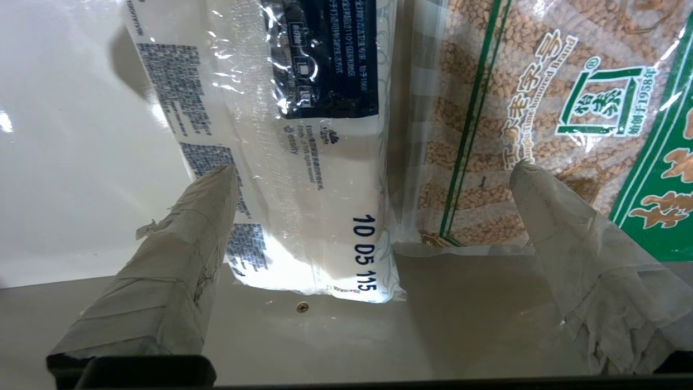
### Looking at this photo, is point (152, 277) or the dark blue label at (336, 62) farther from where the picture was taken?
The dark blue label at (336, 62).

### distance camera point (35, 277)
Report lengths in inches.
10.3 inches.

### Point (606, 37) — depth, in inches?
4.8 inches.

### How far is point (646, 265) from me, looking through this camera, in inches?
3.0 inches.

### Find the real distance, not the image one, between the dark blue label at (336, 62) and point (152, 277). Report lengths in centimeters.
8.3 centimeters.

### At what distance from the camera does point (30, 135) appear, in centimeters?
17.7 centimeters.

